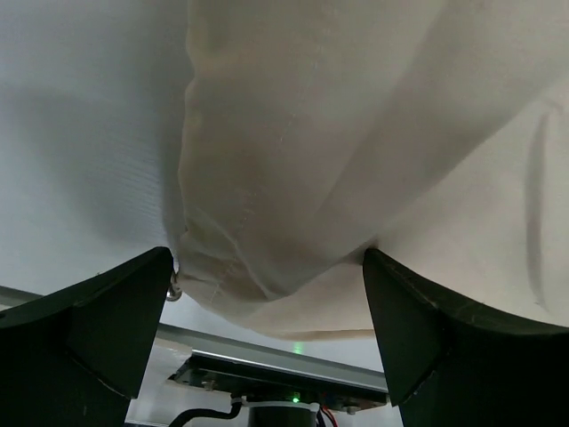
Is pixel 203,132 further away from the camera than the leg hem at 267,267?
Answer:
nope
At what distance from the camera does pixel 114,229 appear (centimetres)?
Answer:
About 15cm.
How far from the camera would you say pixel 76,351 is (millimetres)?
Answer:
Its depth is about 83mm.
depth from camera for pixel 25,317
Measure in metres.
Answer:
Roughly 0.08m.
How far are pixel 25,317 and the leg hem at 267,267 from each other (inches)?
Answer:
Around 3in.
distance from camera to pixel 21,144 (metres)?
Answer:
That's 0.11m.
